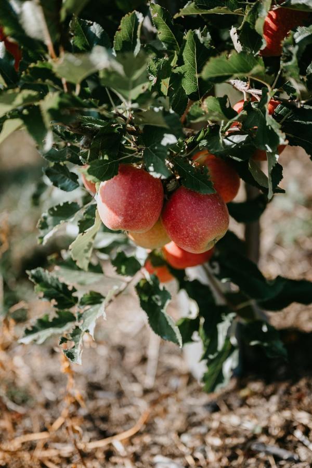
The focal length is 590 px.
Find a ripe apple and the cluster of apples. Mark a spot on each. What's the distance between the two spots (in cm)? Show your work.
Ripe apple: at (130, 200), depth ≈ 62.0 cm
Cluster of apples: at (168, 216), depth ≈ 66.0 cm
Gap in the image plane ≈ 4.3 cm
Depth gap = 66.0 − 62.0 = 4.0 cm
Distance = √(gap in the image plane² + depth gap²) = √(4.3² + 4.0²) = 5.9 cm
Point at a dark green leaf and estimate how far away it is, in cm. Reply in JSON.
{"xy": [157, 309], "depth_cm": 76.6}
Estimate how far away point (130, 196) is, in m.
0.620
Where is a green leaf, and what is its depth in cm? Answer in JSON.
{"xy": [195, 63], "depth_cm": 61.7}
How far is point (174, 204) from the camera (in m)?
0.651
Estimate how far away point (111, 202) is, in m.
0.626
